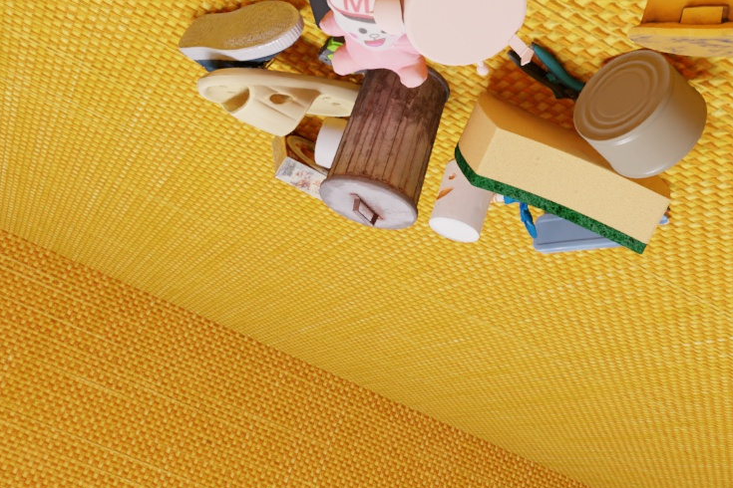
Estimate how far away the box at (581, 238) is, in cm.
140.0
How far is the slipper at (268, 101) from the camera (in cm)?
125.4
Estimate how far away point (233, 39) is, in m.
1.18
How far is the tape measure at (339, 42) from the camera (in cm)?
121.3
